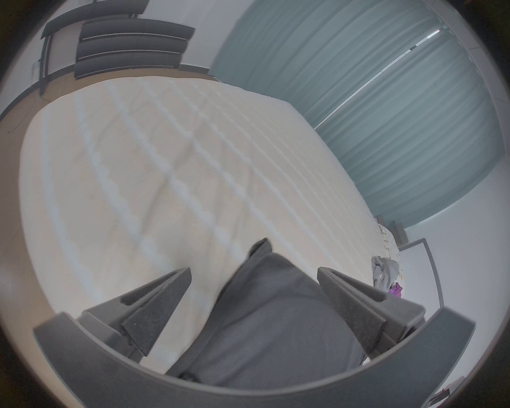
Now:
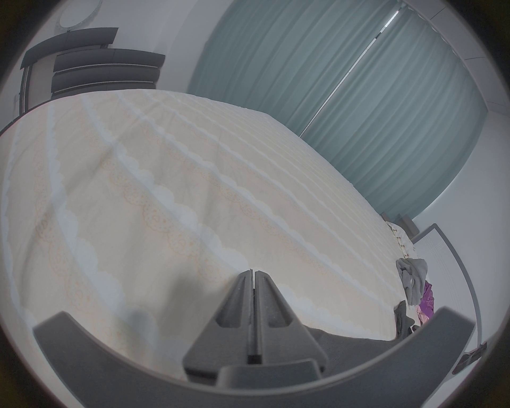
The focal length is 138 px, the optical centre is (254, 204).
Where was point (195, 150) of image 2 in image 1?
[239, 147]
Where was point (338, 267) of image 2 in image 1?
[314, 235]
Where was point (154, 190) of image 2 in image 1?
[222, 173]
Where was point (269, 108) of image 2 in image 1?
[292, 95]
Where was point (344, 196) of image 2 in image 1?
[339, 192]
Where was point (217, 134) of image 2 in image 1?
[250, 132]
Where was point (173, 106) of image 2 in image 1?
[216, 101]
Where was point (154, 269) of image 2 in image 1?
[227, 210]
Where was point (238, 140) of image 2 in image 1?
[264, 138]
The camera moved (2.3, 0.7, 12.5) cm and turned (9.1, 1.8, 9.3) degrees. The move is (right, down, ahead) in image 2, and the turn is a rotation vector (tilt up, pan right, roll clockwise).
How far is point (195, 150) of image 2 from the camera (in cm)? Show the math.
Same point in image 1: (239, 147)
Lens distortion: small
Corrected for the turn = (239, 147) rotated by (-9.1, -1.8, -9.3) degrees = (229, 174)
Shift in x = 229 - 195 = 34 px
Pixels from centre = 229 - 254 = -25 px
Depth = (focal length * move right - pixels from centre * move ahead) / shift = (138 * 2.3 - (-25) * 12.5) / 34 = (317.4 - (-312.5)) / 34 = 629.9 / 34 = 18.5 cm
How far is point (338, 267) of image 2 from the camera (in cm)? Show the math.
Same point in image 1: (314, 235)
Lens distortion: too large to triangulate
Depth ~ 17.5 cm
